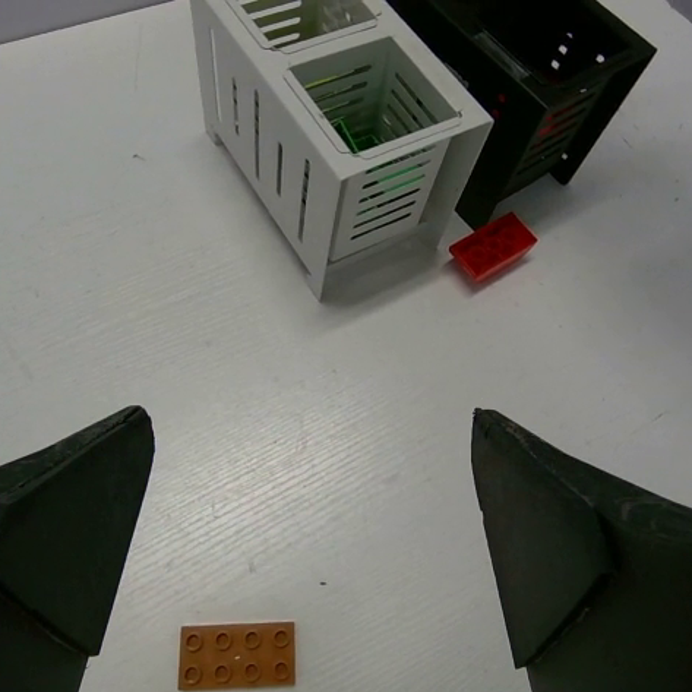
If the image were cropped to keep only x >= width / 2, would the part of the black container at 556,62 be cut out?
no
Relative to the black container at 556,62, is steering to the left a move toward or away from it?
away from
